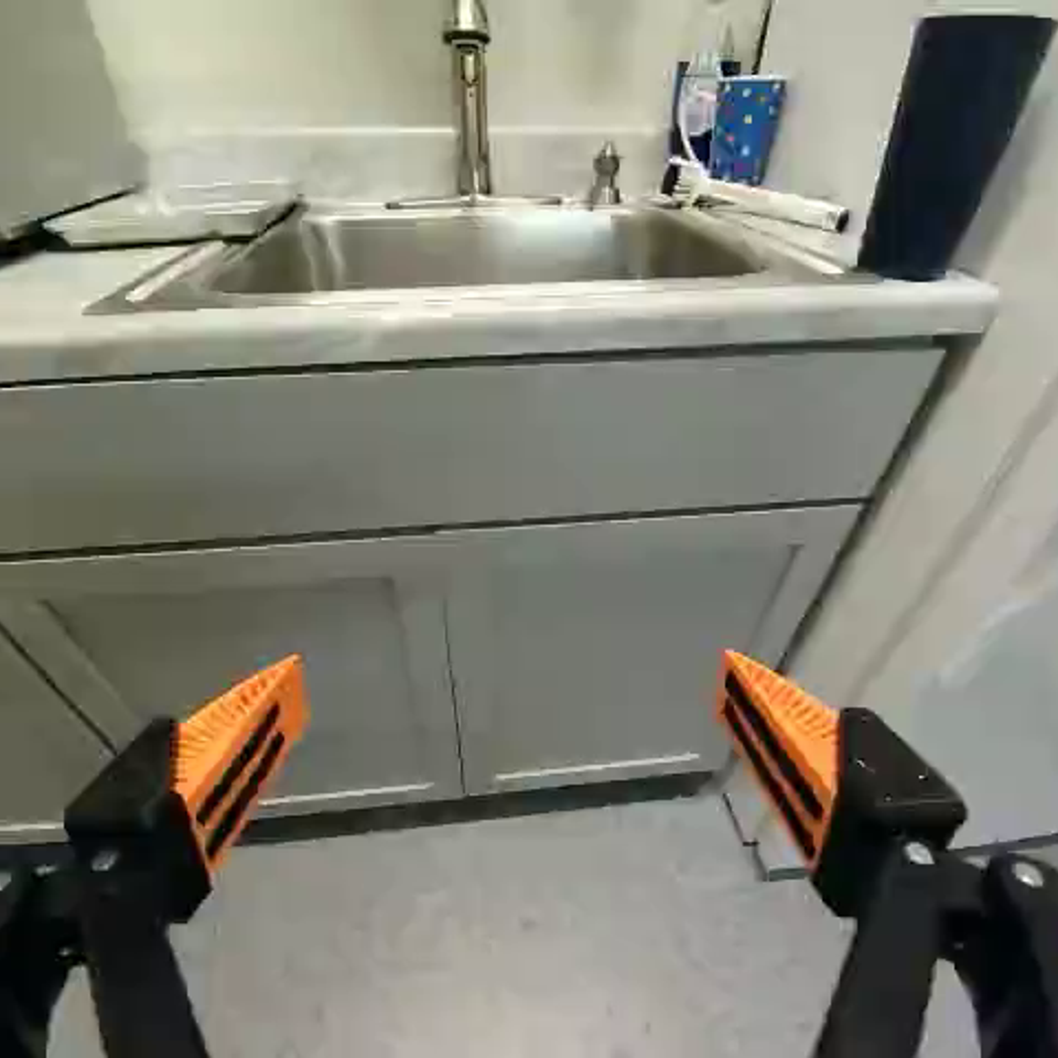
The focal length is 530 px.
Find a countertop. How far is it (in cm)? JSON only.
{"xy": [931, 314], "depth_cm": 42.7}
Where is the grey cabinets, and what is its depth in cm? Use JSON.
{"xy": [642, 638], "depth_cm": 65.3}
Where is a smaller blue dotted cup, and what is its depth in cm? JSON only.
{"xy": [748, 126], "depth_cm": 68.8}
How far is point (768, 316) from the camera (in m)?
0.413
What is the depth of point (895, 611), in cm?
54.5
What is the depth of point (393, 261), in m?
0.764
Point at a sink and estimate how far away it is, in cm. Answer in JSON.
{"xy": [490, 256], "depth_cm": 77.5}
